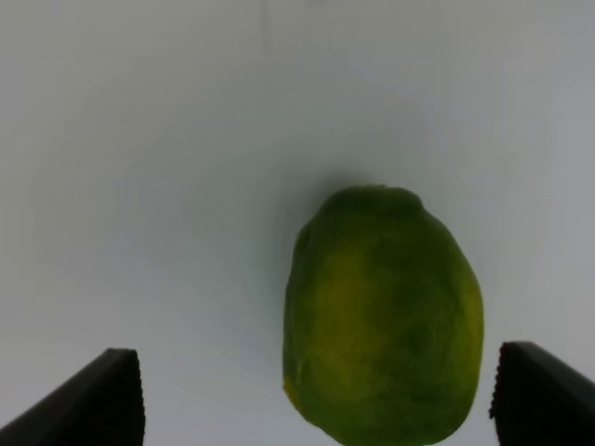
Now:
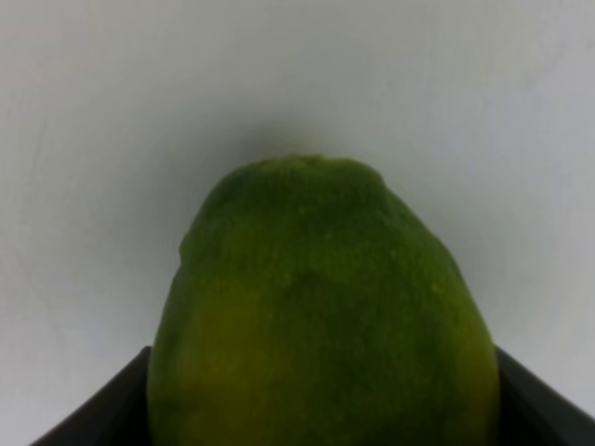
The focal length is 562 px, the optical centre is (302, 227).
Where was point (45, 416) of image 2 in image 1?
[175, 360]
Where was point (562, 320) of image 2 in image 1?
[524, 310]
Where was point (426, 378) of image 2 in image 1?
[444, 293]
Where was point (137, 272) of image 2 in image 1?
[254, 259]
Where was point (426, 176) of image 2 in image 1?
[439, 208]
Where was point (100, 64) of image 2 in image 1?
[254, 131]
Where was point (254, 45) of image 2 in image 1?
[343, 125]
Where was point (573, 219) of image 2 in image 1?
[529, 242]
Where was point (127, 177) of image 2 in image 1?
[259, 198]
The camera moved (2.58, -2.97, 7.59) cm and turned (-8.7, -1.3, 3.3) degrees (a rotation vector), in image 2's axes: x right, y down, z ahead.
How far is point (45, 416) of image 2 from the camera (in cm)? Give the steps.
Same point in image 1: (175, 360)
Lens distortion: small
With the camera's turn undone = (175, 360) rotated by (8.7, 1.3, -3.3) degrees = (196, 278)
Parallax in x = 196 - 45 = 151 px
Pixels from centre = 196 - 302 = -106 px
Depth = (focal length × move right - pixels from centre × move ahead) / parallax = (562 × 2.58 - (-106) × 7.59) / 151 = (1449.96 - (-804.54)) / 151 = 2254.5 / 151 = 14.9 cm
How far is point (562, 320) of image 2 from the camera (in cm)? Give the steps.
Same point in image 1: (524, 310)
Lens distortion: small
With the camera's turn undone = (524, 310) rotated by (8.7, 1.3, -3.3) degrees = (539, 211)
Parallax in y = 211 - 320 = -109 px
Pixels from centre = 211 - 227 = -16 px
Depth = (focal length × move down - pixels from centre × move ahead) / parallax = (562 × (-2.97) - (-16) × 7.59) / (-109) = (-1669.14 - (-121.44)) / (-109) = -1547.7 / (-109) = 14.2 cm
